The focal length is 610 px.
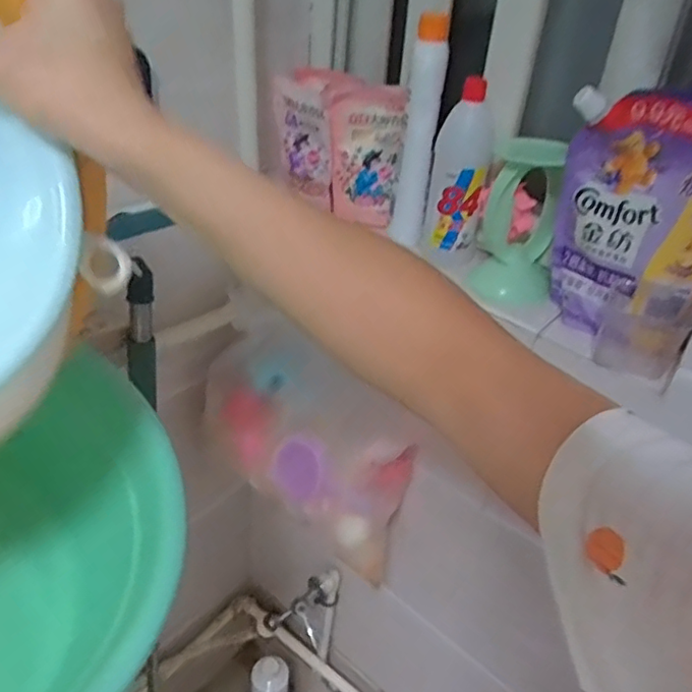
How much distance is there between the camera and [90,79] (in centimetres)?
29.9

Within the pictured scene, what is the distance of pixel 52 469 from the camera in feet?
1.82

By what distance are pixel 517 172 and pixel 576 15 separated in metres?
0.16

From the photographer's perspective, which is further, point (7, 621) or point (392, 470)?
point (392, 470)

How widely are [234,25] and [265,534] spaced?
85.9cm

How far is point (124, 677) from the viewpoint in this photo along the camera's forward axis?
14.16 inches

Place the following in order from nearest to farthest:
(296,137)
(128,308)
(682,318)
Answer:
(682,318) → (128,308) → (296,137)

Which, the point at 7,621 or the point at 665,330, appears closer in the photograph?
the point at 7,621

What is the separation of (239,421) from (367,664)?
1.932ft

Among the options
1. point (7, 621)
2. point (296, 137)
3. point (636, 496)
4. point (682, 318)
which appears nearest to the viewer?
point (636, 496)

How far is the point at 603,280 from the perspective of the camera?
0.62 metres

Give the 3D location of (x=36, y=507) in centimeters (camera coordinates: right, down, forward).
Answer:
(-27.5, 14.3, 54.5)

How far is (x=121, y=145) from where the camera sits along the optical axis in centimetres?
30.0

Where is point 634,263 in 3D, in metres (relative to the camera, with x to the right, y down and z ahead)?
(0.275, -0.079, 0.586)

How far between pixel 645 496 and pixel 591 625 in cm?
7.3

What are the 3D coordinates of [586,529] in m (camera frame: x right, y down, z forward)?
(0.102, 0.078, 0.261)

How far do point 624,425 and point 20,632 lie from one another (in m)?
0.50

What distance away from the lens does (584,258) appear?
625 mm

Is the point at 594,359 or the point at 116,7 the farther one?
the point at 594,359

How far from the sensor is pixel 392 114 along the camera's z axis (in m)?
0.74

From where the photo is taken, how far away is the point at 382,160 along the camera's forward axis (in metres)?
0.77

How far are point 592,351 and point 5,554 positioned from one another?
57.7cm

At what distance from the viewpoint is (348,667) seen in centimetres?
117.0
